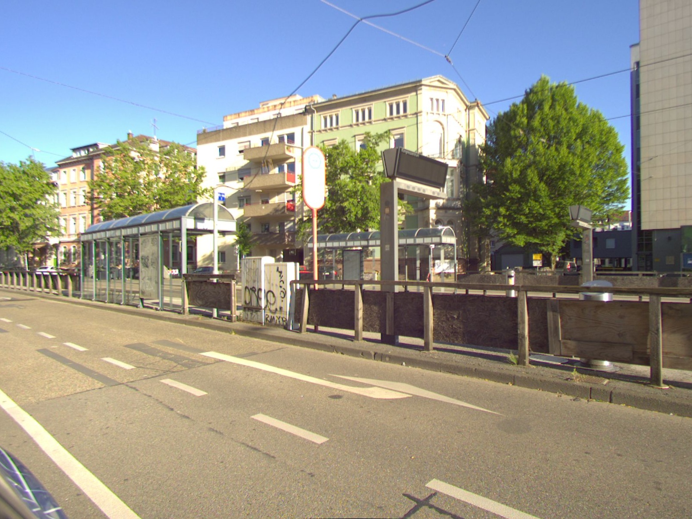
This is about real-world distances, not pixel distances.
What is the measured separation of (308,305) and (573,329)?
472 cm

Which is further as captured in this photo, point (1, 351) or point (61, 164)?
point (61, 164)

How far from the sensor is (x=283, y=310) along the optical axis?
8.79 meters

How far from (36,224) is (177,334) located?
56.7m

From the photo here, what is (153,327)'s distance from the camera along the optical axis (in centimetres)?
1046

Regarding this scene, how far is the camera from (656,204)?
3241cm

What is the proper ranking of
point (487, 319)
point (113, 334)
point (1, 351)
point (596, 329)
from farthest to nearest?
point (113, 334) → point (1, 351) → point (487, 319) → point (596, 329)

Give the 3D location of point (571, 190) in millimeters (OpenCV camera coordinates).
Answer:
(15556, -4592, 29211)

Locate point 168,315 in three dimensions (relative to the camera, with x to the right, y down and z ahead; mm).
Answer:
(-4724, 1436, 11637)

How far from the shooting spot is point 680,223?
103 ft

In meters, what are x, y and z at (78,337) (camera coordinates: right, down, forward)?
(-5.51, 1.56, 9.11)

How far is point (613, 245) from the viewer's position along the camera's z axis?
2480 inches

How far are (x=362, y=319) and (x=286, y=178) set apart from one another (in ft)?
114

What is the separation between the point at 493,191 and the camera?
35.9 m

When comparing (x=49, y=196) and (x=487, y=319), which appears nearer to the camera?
(x=487, y=319)

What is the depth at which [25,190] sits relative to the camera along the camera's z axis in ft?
178

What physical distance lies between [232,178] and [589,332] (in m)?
44.3

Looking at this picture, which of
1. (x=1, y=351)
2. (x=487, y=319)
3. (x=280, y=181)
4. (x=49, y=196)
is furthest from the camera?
(x=49, y=196)

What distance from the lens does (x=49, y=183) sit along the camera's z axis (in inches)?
2295

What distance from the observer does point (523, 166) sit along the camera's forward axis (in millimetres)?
29070

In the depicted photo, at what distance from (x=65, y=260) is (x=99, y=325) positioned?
197 ft

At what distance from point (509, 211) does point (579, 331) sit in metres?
28.0

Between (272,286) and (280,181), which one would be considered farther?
(280,181)
